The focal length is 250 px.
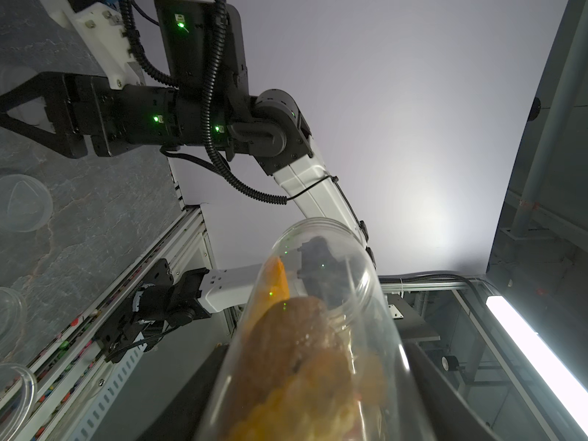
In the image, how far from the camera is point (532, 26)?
510 millimetres

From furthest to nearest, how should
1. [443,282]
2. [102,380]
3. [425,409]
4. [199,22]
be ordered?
[443,282]
[102,380]
[199,22]
[425,409]

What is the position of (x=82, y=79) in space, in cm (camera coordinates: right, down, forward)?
(-17.0, -10.7, 20.9)

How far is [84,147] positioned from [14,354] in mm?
256

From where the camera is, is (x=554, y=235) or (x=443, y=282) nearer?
(x=443, y=282)

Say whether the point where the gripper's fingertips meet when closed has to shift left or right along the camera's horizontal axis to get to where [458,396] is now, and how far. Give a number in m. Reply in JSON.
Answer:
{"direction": "right", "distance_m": 0.040}

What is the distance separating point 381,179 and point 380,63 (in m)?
0.264

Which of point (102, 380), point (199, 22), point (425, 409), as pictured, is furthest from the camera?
point (102, 380)

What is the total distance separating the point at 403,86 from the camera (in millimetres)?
577

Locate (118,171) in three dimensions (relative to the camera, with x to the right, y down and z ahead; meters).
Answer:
(-0.312, -0.082, 0.461)

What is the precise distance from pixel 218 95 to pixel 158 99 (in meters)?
0.052

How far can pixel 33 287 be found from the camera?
326 millimetres

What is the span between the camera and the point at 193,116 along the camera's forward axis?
225mm

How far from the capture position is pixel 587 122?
167.0 centimetres

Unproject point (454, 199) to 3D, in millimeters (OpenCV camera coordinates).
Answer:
(463, -58, 684)

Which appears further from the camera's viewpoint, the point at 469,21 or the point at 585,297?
the point at 585,297

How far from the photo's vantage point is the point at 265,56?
22.41 inches

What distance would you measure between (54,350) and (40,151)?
0.253 metres

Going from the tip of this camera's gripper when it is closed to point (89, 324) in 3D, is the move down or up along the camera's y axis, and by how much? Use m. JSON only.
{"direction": "down", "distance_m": 0.101}

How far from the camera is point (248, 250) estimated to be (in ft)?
2.679

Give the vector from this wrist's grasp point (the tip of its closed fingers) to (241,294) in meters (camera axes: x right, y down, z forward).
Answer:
(-0.091, 0.066, 0.323)

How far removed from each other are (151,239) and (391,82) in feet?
2.090

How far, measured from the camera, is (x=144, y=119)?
0.748 feet

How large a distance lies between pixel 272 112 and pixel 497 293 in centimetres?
83.9

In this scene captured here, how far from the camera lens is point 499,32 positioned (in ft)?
1.702

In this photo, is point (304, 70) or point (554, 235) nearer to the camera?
point (304, 70)

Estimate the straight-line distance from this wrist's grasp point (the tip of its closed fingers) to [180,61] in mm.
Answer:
220
